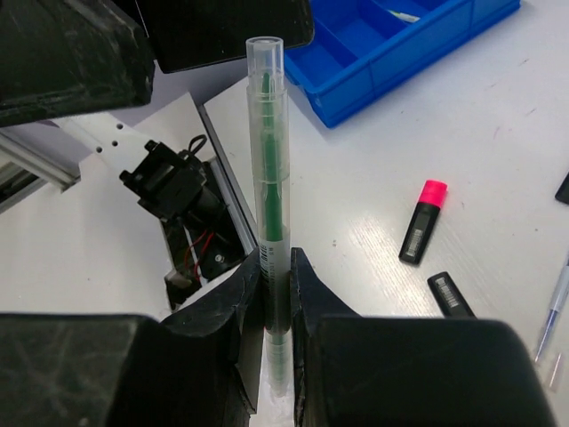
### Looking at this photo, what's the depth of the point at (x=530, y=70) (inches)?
approximately 18.1 inches

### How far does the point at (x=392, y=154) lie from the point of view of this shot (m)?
approximately 0.474 metres

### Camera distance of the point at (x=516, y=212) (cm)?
approximately 38.7 centimetres

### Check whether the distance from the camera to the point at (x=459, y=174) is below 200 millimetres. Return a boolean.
false

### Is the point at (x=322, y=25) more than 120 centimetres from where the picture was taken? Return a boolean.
false

